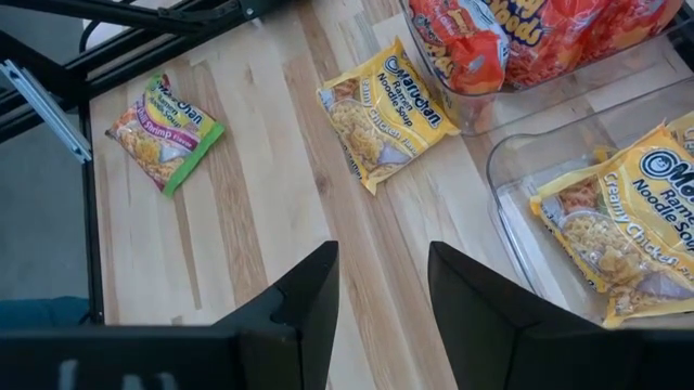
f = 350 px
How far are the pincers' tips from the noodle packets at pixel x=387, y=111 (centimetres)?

28.8 centimetres away.

